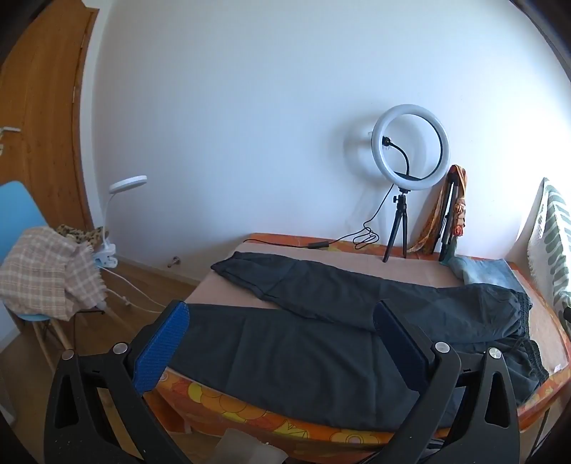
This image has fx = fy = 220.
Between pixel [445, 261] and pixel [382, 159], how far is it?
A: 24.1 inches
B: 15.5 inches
B
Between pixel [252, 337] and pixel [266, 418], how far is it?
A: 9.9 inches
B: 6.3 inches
B
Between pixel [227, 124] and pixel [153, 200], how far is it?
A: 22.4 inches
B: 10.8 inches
A
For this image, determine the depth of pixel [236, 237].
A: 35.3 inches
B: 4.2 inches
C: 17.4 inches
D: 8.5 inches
A
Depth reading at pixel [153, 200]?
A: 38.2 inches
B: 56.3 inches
A
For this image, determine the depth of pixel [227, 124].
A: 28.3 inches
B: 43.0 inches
A
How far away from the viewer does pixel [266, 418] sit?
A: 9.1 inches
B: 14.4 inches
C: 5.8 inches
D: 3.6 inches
A
